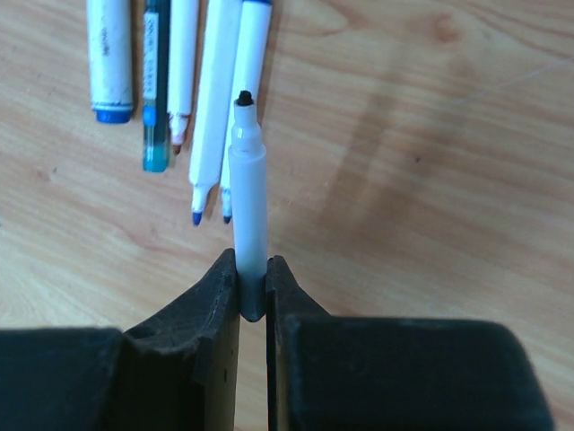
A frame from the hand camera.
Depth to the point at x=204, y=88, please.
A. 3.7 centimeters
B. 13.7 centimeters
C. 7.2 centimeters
B
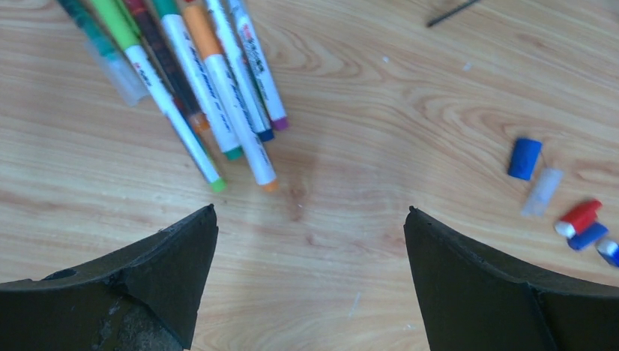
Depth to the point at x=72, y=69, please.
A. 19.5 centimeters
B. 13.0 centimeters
A
